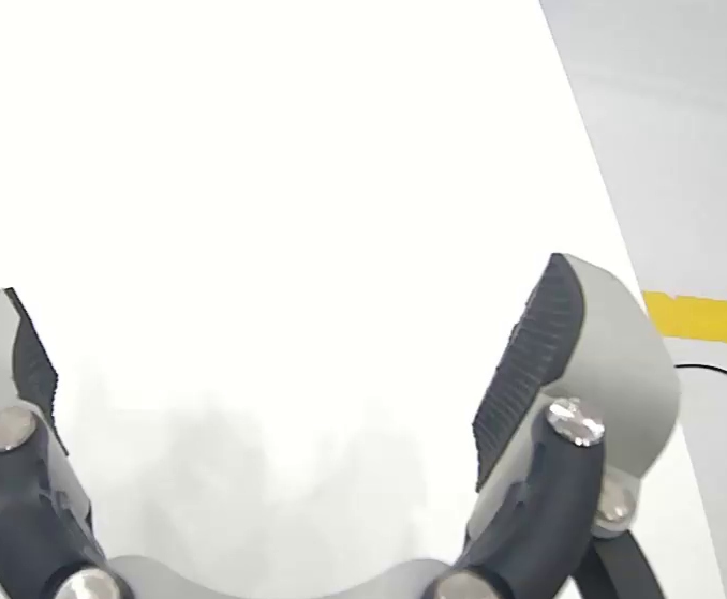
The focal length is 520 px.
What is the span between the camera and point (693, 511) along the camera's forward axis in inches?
8.77

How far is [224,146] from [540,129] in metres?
0.18

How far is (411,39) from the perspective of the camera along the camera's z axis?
1.042 feet

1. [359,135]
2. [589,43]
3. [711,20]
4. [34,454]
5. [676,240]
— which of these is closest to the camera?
[34,454]

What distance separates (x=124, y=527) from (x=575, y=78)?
1.60 metres

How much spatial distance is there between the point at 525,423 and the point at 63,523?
0.232 ft

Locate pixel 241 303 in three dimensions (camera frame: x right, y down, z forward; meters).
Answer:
(-0.050, 0.003, 0.211)

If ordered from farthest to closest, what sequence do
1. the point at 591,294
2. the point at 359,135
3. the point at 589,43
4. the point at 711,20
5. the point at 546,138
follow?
the point at 711,20
the point at 589,43
the point at 546,138
the point at 359,135
the point at 591,294

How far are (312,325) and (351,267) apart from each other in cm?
3.3

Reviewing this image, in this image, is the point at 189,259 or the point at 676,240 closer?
the point at 189,259

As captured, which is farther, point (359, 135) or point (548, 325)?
point (359, 135)

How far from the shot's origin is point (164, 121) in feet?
0.80

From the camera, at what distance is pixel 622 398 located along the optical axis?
90 mm

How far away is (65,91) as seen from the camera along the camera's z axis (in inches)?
9.31

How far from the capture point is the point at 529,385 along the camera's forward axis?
99 millimetres

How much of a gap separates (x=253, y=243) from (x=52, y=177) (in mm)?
97

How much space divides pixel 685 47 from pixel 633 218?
86.1 cm

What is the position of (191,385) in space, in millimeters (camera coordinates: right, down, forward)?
(-64, 33, 192)

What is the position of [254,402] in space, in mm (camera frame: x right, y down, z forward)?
(-41, 39, 196)

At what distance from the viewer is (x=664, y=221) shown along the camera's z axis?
1273 mm

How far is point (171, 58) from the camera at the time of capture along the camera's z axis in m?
0.26

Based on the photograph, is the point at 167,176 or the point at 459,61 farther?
the point at 459,61

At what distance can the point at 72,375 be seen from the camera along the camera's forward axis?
18.3 centimetres
